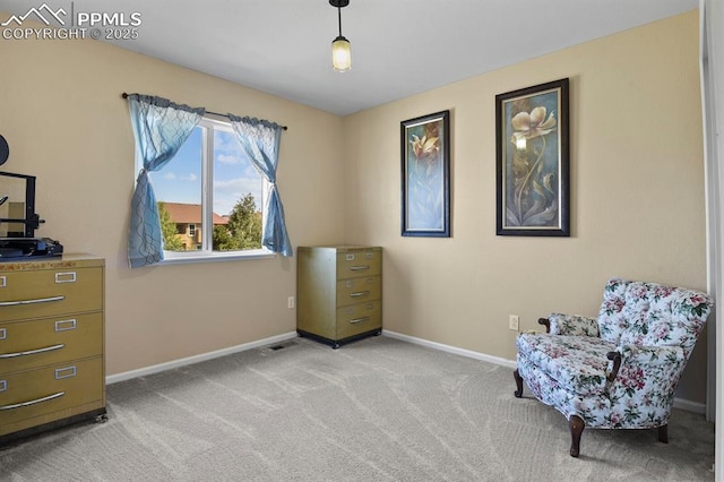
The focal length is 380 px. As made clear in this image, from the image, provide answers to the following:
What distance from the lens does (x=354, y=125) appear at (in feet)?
14.5

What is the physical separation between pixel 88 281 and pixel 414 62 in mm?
2776

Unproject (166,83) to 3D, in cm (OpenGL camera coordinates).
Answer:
(-158, 128, -306)

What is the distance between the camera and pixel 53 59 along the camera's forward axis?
254 centimetres

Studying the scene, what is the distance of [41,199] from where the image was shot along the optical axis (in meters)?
2.48

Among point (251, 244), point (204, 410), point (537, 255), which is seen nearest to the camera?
point (204, 410)

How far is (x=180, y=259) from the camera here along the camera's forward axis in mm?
3113

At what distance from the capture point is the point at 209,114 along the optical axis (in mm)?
3322

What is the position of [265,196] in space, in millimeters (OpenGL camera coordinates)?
(-985, 455, -3850)

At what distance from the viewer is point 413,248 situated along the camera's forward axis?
152 inches

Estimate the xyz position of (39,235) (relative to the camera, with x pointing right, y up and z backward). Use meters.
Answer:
(-2.10, 0.03, -2.46)

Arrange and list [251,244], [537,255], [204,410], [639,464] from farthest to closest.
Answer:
[251,244]
[537,255]
[204,410]
[639,464]

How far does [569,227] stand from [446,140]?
1337mm

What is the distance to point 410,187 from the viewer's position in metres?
3.85

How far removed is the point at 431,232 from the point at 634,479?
7.67 ft

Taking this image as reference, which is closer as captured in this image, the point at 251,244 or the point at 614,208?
the point at 614,208

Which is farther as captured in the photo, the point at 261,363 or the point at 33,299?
the point at 261,363

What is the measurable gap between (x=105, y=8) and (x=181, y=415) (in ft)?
8.34

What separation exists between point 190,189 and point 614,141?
3.33m

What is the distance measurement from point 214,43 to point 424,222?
232 cm

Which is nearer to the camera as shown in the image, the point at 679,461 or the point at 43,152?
the point at 679,461

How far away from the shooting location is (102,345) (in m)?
2.23

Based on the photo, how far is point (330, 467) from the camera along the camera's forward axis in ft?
5.93
